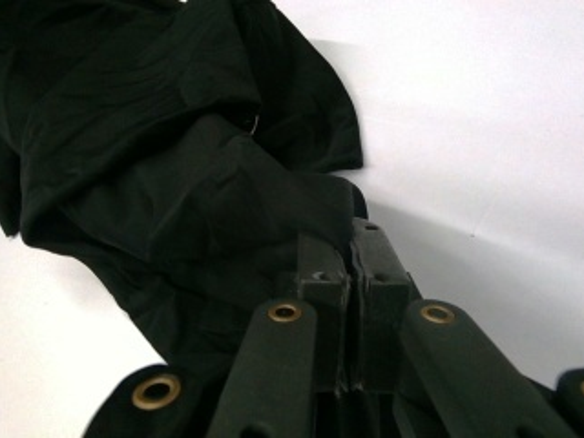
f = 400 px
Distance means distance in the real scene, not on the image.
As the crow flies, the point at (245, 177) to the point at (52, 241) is 10.4 centimetres.
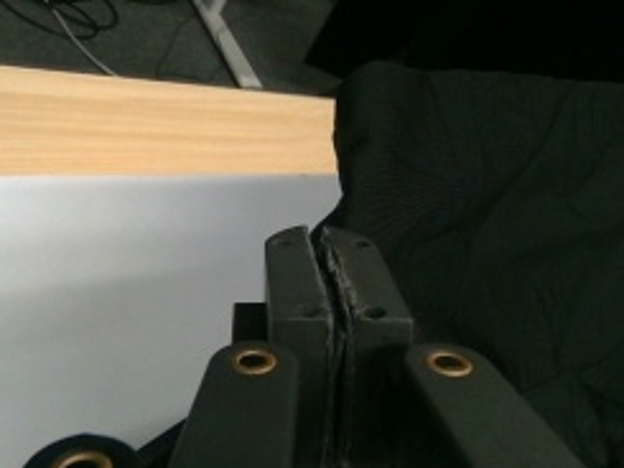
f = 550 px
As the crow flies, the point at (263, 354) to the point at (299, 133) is 33.9 centimetres.
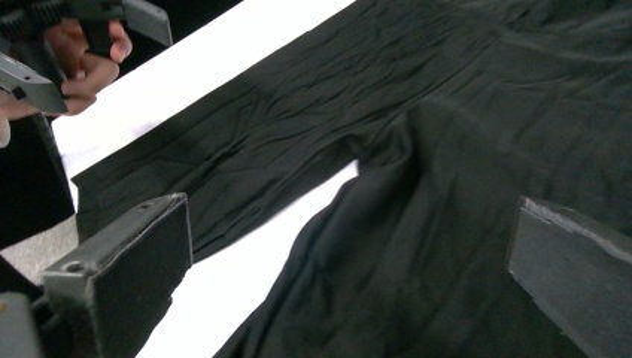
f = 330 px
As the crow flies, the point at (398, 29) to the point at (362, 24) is 4.5 centimetres.
